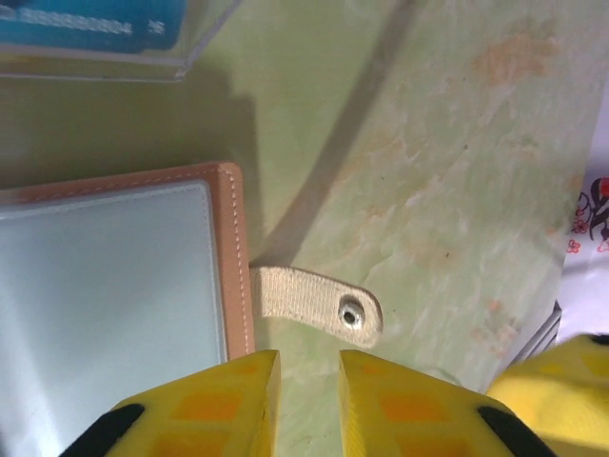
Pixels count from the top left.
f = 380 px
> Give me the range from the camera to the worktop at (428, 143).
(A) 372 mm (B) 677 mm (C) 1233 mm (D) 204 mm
(D) 204 mm
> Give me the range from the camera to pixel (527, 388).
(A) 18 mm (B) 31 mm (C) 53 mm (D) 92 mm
(D) 92 mm
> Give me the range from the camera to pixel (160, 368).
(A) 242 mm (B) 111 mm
(B) 111 mm
